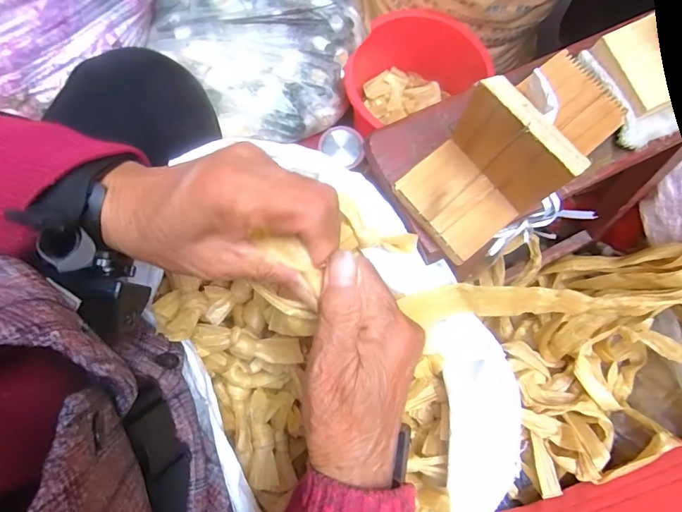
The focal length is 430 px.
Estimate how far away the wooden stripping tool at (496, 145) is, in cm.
31.0
